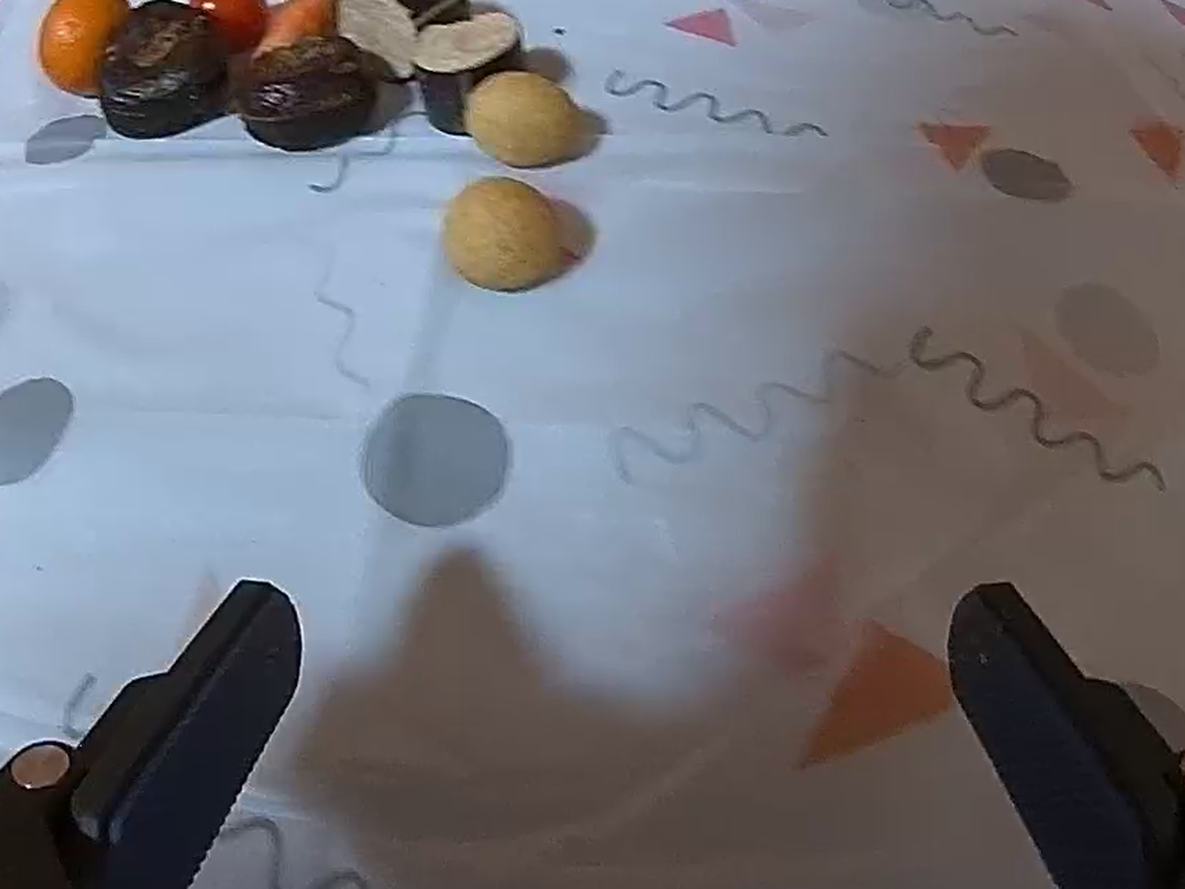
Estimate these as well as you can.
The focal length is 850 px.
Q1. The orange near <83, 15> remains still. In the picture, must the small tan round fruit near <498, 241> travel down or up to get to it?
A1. up

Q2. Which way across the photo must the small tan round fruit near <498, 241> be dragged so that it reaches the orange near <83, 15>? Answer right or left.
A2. left

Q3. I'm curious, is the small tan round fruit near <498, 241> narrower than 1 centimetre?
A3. no

